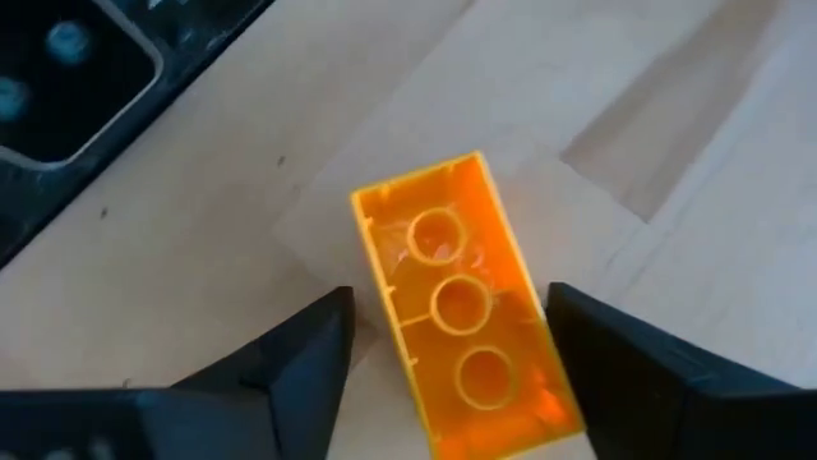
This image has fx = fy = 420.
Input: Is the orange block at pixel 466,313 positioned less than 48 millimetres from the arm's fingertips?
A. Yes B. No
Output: A
